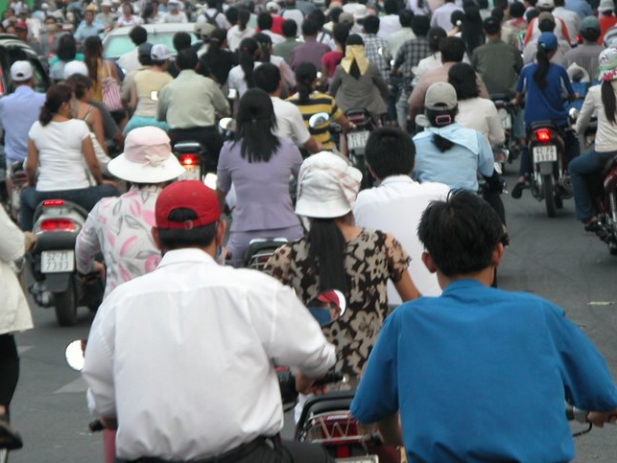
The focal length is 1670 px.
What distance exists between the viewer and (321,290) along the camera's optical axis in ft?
20.3

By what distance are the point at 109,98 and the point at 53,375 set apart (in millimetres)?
7000

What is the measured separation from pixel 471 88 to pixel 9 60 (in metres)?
6.91

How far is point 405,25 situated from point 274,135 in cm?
1166

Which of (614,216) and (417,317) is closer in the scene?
(417,317)

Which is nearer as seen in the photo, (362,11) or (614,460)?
(614,460)

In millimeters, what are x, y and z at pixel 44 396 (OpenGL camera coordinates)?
(-1595, -998, -10077)

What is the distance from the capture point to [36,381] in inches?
413

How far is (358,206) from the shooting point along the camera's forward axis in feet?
24.2

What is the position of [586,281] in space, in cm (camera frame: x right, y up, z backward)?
(213, -38, -1285)

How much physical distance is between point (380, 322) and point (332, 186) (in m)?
0.54

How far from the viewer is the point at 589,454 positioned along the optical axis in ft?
26.9

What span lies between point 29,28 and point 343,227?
32.3 meters

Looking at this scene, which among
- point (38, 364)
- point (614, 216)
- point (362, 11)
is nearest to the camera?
point (38, 364)

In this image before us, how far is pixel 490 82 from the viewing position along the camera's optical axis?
718 inches

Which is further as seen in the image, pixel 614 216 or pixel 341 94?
pixel 341 94

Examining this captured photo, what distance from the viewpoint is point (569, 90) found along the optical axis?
51.7 feet

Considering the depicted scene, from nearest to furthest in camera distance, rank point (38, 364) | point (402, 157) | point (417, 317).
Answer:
point (417, 317), point (402, 157), point (38, 364)

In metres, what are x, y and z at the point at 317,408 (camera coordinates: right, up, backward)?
(0.03, -0.58, -5.43)

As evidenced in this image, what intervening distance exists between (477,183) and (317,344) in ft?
20.4

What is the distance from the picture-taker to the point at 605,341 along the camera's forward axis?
35.0 ft

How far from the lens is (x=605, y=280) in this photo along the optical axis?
42.2 feet

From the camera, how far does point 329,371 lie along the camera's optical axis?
16.4 ft
